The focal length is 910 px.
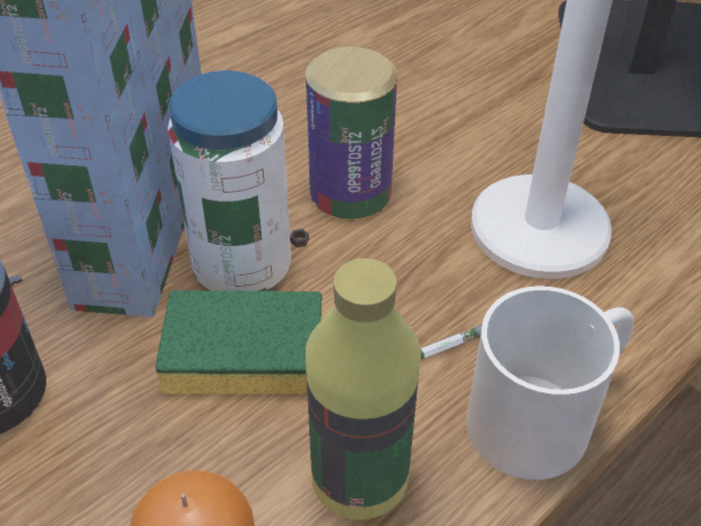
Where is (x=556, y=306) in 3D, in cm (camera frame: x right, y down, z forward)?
(12.7, 2.7, 55.5)

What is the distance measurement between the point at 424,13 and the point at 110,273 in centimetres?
47.5

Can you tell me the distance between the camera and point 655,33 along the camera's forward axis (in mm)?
813

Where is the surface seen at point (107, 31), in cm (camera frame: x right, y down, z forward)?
(-13.5, -12.8, 50.9)

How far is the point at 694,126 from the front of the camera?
0.791 m

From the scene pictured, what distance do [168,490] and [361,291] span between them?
16.0cm

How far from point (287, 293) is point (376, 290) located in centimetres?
20.6

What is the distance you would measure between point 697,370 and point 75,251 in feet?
1.442

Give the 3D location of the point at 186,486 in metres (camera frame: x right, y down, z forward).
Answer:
(-0.087, 0.119, 0.488)

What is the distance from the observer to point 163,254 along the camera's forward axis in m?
0.659

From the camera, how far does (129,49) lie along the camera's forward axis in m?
0.549

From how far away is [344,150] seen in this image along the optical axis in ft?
2.173

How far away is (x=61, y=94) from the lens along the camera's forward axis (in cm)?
51.3

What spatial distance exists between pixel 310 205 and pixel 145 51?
200mm

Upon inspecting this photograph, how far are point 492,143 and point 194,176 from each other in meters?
0.308

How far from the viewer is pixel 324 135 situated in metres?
0.660

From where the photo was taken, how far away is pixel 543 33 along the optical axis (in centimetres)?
90.9

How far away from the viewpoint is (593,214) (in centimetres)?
70.5
